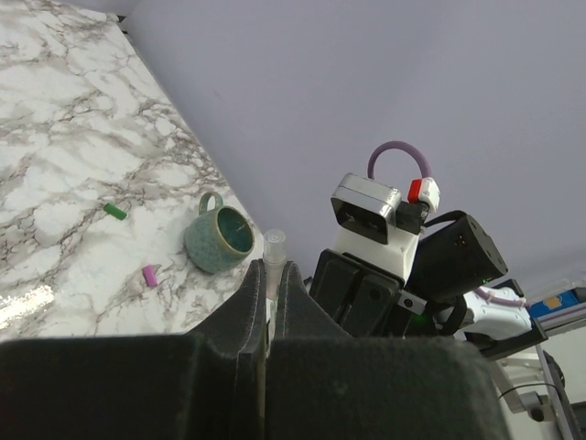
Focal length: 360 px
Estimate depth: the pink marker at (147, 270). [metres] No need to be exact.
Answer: 0.53 m.
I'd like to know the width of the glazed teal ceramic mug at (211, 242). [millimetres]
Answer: 104 mm.
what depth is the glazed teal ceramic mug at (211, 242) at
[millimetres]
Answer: 573 mm.
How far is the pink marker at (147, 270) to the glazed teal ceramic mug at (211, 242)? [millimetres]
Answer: 103 mm.
